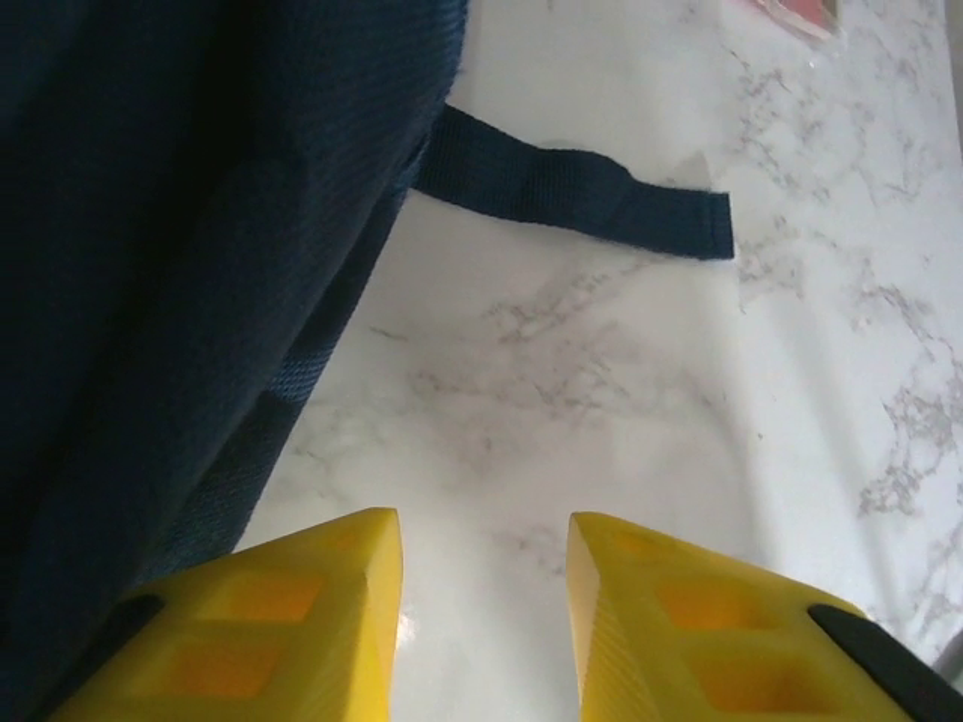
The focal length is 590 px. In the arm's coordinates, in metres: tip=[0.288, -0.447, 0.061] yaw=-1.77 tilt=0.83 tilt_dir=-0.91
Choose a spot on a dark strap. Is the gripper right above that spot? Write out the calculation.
Dark strap: at (580, 191)
Where the gripper would land: (363, 500)
Error right in the image: about 0.062 m
Error up in the image: about 0.084 m
Image right, in the arm's axes = (cos(yaw), sin(yaw)) = (cos(-1.77), sin(-1.77)) = (-0.198, -0.980)
Image up, in the arm's axes = (-sin(yaw), cos(yaw)) = (0.980, -0.198)
Move = error right * image right + error up * image up = 0.062 * (-0.198, -0.980) + 0.084 * (0.980, -0.198) = (0.070, -0.077) m
Target = tip + move = (0.288, -0.447) + (0.070, -0.077) = (0.358, -0.524) m
Length of the move = sqrt(0.070^2 + (-0.077)^2) = 0.104 m
Lined up (within 0.02 m)? 0.104 >= 0.02, so no
